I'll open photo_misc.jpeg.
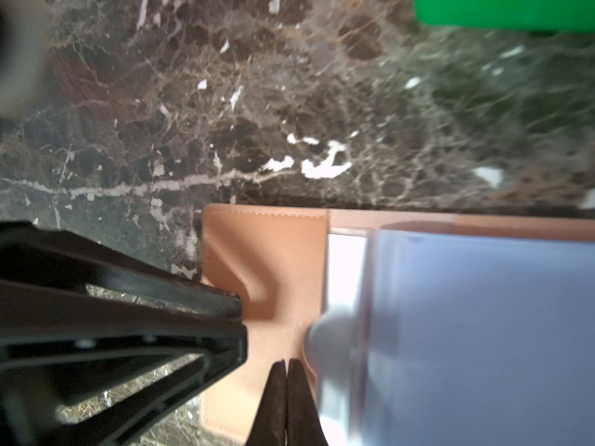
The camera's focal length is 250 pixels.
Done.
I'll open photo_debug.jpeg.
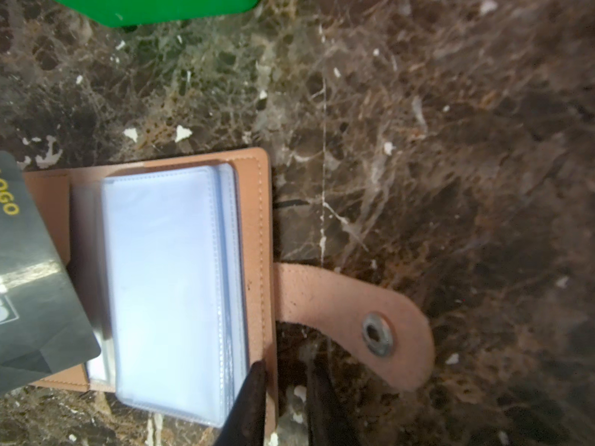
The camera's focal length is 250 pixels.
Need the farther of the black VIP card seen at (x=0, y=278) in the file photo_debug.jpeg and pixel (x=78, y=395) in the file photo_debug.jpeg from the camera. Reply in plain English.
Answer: Pixel (x=78, y=395) in the file photo_debug.jpeg lies farther out.
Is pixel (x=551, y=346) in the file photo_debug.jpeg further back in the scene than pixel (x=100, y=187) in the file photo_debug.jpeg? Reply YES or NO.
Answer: NO
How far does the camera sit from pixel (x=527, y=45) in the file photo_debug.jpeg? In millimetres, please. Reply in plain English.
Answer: 77 millimetres, roughly.
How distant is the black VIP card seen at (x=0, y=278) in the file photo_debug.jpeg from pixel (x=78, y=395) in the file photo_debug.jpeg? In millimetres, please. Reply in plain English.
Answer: Roughly 85 millimetres in a straight line.
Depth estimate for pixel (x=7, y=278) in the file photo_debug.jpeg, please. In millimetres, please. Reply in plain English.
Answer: 88 millimetres, roughly.
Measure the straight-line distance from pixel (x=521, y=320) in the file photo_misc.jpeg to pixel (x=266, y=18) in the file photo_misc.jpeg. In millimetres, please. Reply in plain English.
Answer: approx 151 millimetres
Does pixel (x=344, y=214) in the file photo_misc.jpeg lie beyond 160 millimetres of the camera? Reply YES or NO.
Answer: NO
